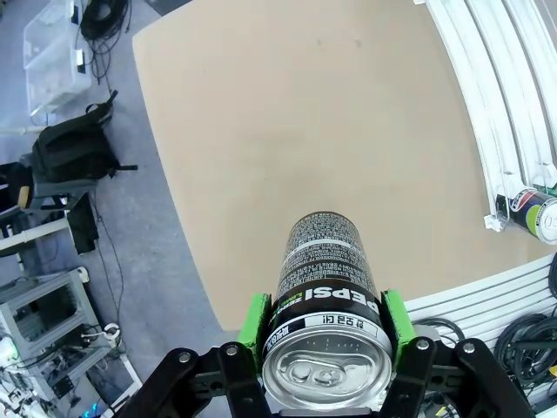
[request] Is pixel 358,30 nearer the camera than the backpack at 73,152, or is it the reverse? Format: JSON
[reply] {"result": "pixel 358,30"}
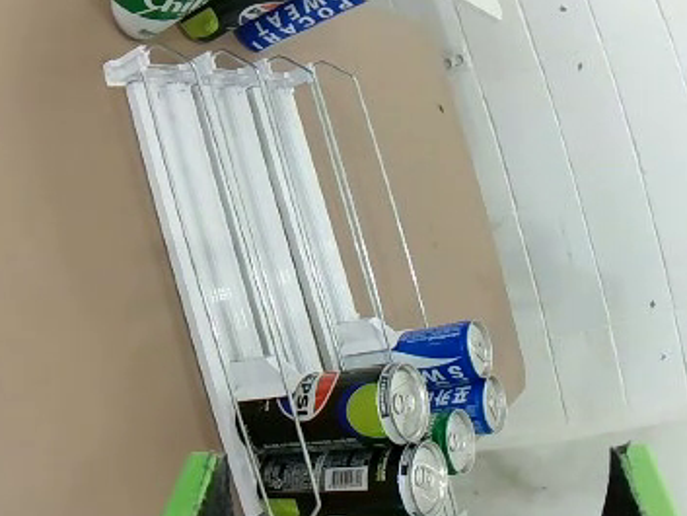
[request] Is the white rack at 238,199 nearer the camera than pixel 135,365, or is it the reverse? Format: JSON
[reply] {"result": "pixel 135,365"}
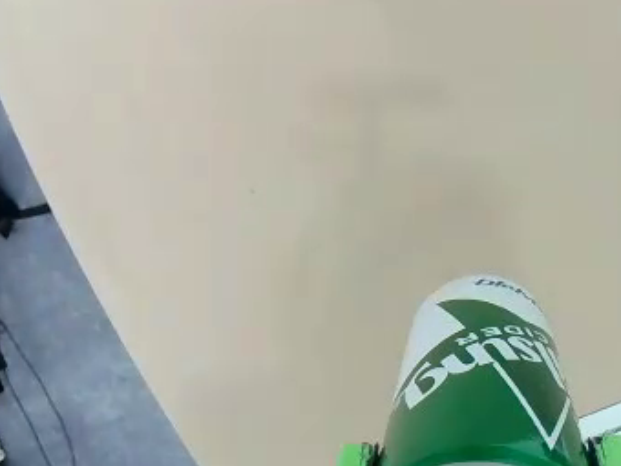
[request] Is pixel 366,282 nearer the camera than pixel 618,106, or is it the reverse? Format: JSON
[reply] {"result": "pixel 618,106"}
